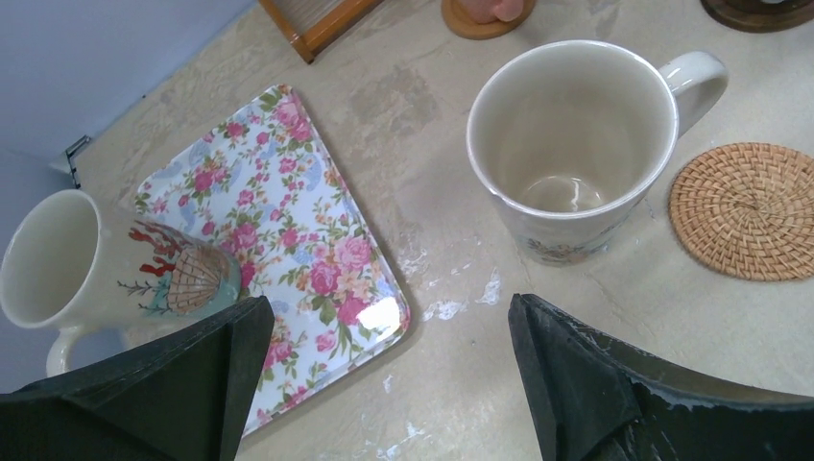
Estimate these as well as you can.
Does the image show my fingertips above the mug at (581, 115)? No
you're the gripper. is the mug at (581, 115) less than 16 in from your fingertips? Yes
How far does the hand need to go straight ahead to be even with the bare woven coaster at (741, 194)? 4.9 in
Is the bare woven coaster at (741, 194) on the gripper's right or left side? Right
